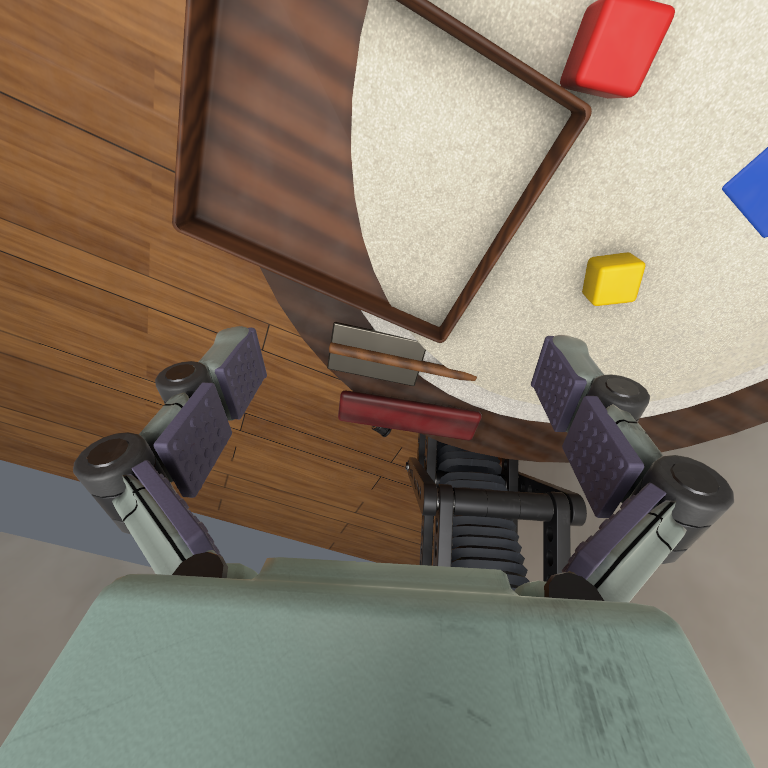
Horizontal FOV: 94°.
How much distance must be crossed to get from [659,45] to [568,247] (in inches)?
6.37

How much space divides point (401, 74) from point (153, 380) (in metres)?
1.675

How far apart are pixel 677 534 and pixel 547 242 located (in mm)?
381

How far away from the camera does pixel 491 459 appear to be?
822 mm

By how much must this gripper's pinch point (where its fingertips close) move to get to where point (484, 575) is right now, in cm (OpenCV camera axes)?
(1.0, 4.0, -8.6)

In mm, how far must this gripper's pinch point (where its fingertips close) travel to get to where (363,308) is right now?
285

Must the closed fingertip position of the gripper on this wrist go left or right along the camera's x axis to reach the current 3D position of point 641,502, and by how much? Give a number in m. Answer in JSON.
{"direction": "right", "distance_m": 0.049}

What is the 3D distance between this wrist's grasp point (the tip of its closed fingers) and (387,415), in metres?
0.418

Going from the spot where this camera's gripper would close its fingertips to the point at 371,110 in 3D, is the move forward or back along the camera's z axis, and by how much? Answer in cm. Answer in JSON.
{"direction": "forward", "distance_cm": 18.8}

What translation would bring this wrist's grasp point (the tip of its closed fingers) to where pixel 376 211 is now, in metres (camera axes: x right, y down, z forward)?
(-0.013, -0.171, 0.240)

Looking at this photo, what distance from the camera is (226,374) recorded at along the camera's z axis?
115 mm

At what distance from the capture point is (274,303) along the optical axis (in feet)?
4.362

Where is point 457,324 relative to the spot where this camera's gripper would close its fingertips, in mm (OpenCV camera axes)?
(88, -64, 316)

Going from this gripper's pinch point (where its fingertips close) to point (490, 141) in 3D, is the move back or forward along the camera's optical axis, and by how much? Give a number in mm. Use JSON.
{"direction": "forward", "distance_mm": 197}

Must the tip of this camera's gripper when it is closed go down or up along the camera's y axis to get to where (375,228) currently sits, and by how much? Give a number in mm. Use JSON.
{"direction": "up", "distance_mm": 158}

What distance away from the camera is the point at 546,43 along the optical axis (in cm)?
29.4

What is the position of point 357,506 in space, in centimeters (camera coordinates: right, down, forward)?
(-15.5, 71.9, 210.3)

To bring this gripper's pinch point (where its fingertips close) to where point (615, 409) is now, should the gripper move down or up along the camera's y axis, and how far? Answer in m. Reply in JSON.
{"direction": "down", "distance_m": 0.018}

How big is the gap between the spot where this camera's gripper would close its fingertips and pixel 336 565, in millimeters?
94

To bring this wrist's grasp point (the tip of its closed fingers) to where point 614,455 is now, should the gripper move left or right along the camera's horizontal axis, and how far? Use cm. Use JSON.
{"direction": "right", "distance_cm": 5.2}
